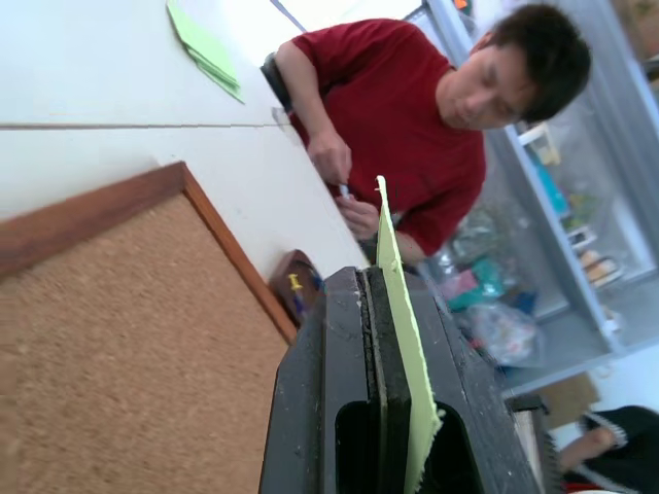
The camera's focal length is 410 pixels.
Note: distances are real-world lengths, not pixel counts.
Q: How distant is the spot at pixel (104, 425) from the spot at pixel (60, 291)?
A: 54 millimetres
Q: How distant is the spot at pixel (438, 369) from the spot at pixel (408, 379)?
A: 5 millimetres
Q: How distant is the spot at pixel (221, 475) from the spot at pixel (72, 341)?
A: 90 millimetres
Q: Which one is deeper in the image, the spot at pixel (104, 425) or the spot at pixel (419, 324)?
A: the spot at pixel (104, 425)
